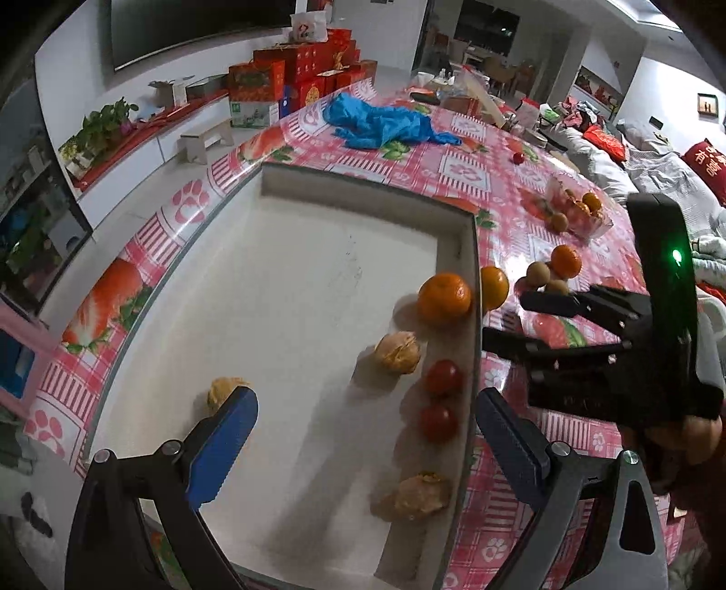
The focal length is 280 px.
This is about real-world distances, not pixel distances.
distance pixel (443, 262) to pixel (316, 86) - 2.072 m.
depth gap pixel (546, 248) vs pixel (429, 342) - 0.089 m.
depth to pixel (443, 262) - 0.236 m.
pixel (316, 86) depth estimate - 1.516 m.
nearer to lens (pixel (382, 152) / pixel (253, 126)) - Pixel (382, 152).
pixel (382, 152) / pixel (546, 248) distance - 0.246 m.
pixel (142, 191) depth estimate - 1.009 m.
